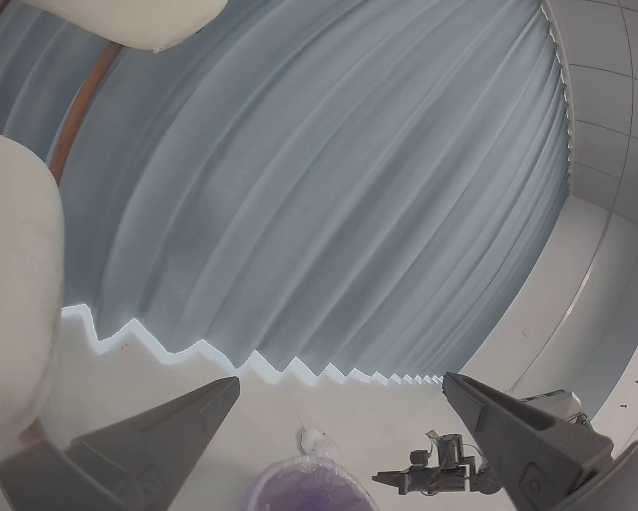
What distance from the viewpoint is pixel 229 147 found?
0.433 meters

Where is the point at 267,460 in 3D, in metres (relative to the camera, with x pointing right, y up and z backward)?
(-0.144, -0.519, -0.410)

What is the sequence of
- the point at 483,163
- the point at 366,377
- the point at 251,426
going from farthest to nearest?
the point at 366,377 > the point at 483,163 > the point at 251,426

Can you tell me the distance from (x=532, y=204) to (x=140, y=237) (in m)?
2.032

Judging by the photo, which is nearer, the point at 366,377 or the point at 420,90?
the point at 420,90

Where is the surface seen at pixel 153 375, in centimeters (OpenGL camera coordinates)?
(-43.8, -30.0, -43.7)

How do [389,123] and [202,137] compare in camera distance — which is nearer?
[202,137]

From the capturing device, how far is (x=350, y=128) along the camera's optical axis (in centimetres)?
52.6

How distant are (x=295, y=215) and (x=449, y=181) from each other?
59.6 centimetres

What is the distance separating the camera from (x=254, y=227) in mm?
539

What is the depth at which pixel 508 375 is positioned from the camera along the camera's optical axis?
5.081 feet

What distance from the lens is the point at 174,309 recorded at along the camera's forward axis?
1.633 ft

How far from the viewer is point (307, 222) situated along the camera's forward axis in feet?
1.839

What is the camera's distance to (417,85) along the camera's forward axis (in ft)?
1.622

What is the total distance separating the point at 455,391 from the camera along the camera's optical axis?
64mm

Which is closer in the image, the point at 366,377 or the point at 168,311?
the point at 168,311

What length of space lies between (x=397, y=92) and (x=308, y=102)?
0.916ft

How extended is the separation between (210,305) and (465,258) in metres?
1.129

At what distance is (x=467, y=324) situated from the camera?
4.482 feet

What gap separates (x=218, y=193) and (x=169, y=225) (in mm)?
137

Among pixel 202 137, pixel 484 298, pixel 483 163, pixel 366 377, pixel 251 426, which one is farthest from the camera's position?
pixel 484 298

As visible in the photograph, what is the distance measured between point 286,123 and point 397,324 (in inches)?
37.17

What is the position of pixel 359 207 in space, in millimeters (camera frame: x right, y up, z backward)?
(123, 147, -651)
